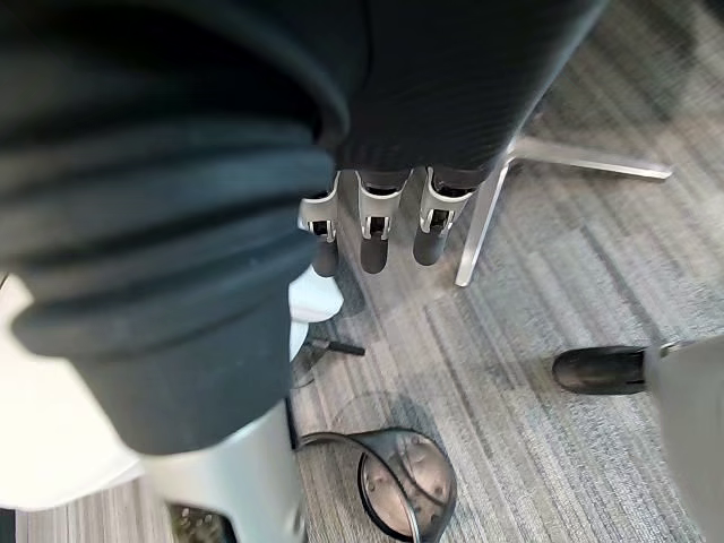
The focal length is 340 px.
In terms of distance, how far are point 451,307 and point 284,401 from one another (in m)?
0.589

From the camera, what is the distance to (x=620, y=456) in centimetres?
48.1

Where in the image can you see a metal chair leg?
[566,158]

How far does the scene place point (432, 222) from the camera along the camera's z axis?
0.148 m

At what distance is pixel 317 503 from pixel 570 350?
557 mm

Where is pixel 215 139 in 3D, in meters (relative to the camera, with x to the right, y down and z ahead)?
(-0.017, -0.018, 0.043)

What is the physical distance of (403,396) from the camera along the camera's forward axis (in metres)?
0.642

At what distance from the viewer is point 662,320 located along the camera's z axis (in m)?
0.483

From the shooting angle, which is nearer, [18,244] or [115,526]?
[18,244]

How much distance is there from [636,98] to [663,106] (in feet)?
0.132

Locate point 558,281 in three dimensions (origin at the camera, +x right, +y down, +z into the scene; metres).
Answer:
(0.333, -0.007, 0.554)

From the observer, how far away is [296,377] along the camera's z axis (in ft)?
2.540

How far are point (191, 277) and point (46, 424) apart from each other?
593 mm

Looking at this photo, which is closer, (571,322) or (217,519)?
(217,519)

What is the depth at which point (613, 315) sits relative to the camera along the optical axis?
51.2 cm

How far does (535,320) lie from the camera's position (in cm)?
55.9

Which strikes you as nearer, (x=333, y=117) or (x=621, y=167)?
(x=333, y=117)

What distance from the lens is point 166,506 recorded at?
64mm
